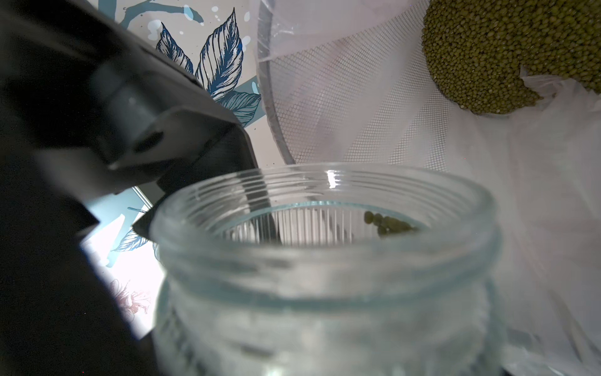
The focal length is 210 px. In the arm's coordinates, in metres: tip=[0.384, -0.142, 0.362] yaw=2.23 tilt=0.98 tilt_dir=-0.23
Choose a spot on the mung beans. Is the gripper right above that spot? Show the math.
Mung beans: at (507, 49)
Where the gripper would land: (541, 47)
Gap right in the image ~ -0.022 m
Gap up in the image ~ -0.009 m
Image right, in the arm's axes = (cos(yaw), sin(yaw)) = (cos(2.23), sin(2.23)) = (-0.612, 0.790)
Image up, in the arm's axes = (-sin(yaw), cos(yaw)) = (-0.790, -0.612)
Move = gap right * image right + gap up * image up = -0.022 * (-0.612, 0.790) + (-0.009) * (-0.790, -0.612) = (0.021, -0.012) m
New position = tip + move = (0.384, -0.142) + (0.021, -0.012) = (0.405, -0.154) m
Distance to move = sqrt(0.021**2 + (-0.012)**2) = 0.024 m
Lined up (within 0.02 m)? 0.024 >= 0.02, so no
